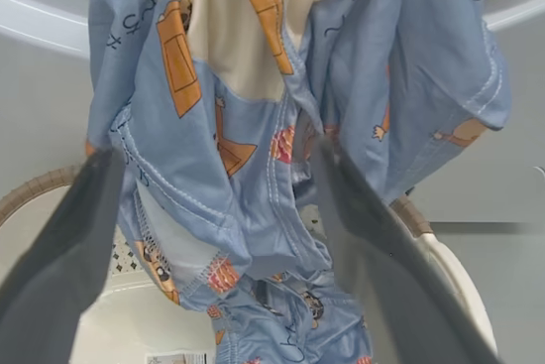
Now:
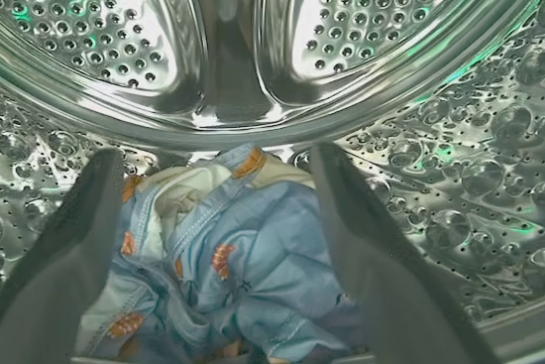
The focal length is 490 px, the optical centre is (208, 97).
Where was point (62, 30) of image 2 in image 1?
out of view
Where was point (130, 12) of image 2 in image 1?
out of view
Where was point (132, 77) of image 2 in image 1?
out of view
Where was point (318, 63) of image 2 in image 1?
out of view
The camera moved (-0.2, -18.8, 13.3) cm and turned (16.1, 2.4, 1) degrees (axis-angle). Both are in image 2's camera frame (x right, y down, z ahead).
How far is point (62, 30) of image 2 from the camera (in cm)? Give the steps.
Match in image 1: out of view, so can't triangulate
Estimated depth ≈ 41.7 cm
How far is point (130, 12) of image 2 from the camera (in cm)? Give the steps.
Match in image 1: out of view, so can't triangulate
Estimated depth ≈ 40.1 cm
